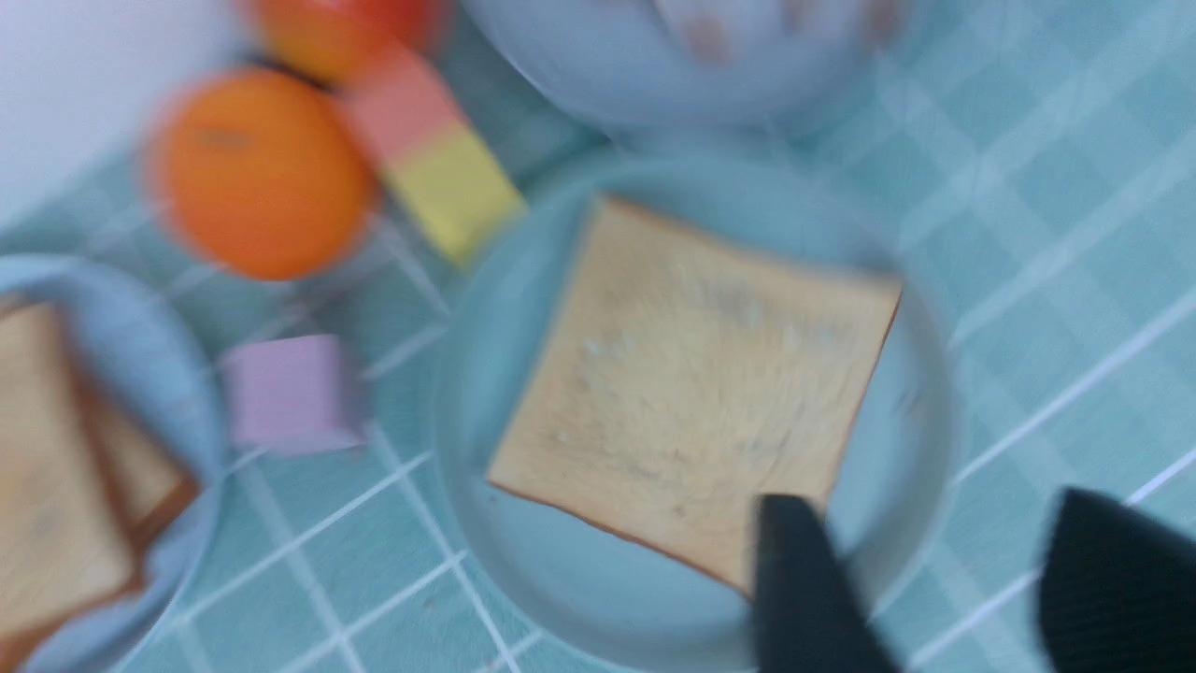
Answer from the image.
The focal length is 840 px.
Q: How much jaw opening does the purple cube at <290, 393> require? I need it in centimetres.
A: 4.9 cm
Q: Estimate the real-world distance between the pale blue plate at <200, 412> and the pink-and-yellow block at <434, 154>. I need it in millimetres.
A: 137 mm
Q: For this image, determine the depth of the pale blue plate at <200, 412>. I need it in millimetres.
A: 328 mm
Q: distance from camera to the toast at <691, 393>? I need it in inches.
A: 10.8 in
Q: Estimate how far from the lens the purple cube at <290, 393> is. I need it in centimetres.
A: 29.3 cm
